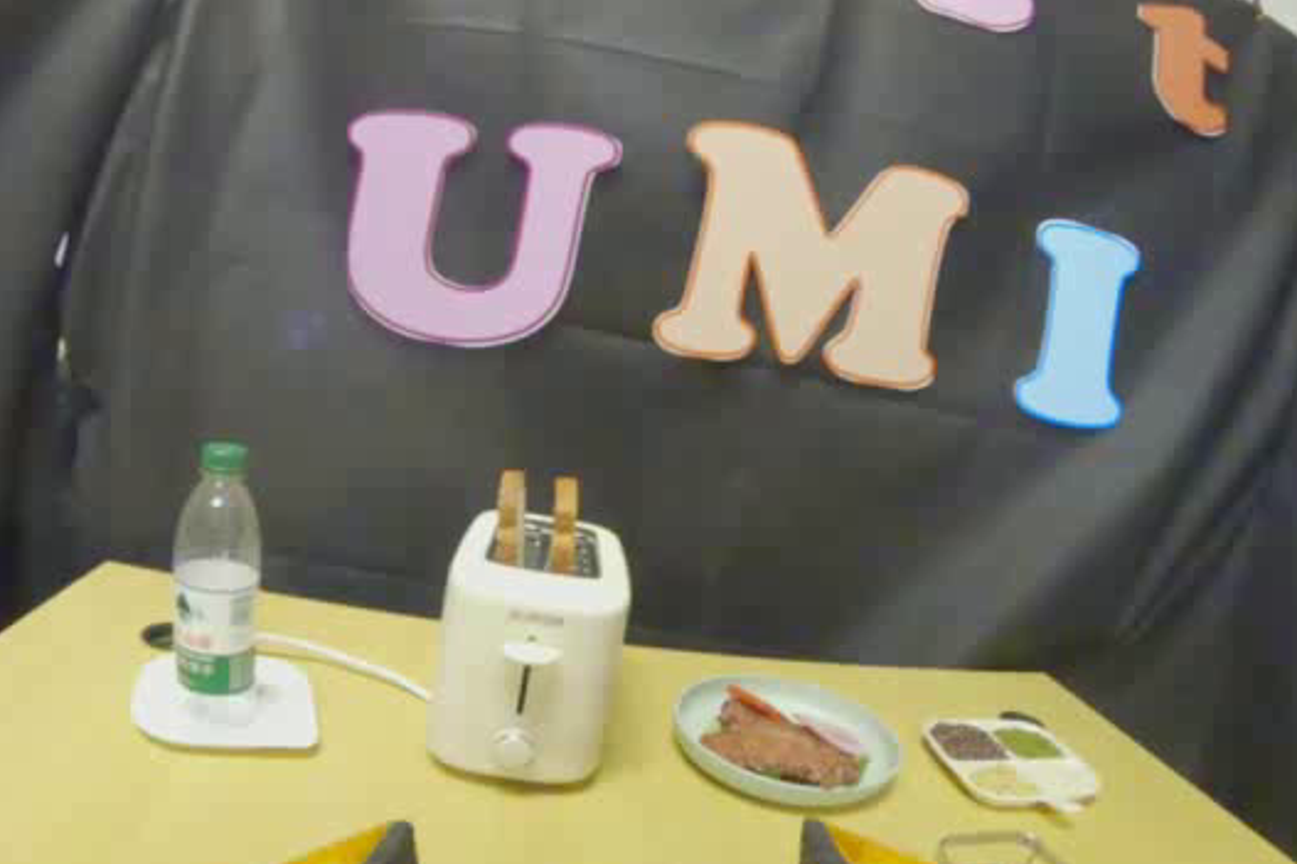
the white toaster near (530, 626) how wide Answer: 11.7 centimeters
